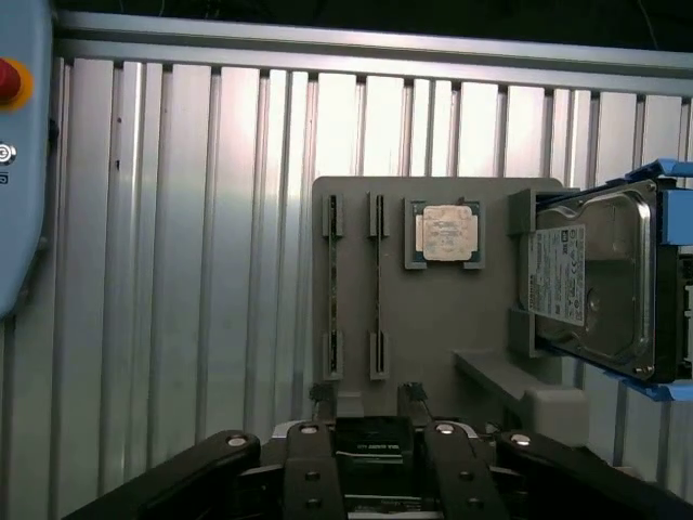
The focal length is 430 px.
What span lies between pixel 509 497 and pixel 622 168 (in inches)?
14.01

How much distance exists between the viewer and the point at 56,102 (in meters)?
0.343

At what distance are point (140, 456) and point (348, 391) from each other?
0.180 m

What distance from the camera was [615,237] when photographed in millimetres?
225

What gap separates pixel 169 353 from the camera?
34.7cm

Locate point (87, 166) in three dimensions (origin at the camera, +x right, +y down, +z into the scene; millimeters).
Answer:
(-211, -81, 345)

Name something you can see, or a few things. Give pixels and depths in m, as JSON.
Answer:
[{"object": "hard drive", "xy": [591, 283], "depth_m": 0.246}]

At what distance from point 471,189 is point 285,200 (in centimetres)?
15.2

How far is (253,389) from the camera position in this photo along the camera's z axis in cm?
34.9

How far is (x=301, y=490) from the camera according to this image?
0.080m

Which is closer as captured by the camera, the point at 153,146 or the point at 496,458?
the point at 496,458

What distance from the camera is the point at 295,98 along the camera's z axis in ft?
1.148

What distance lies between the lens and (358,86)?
35.8cm

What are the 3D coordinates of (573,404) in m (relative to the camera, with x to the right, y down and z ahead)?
(0.115, 0.071, 0.214)

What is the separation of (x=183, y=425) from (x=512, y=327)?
0.917 ft

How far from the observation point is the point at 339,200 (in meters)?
0.322

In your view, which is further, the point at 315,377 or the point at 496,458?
the point at 315,377
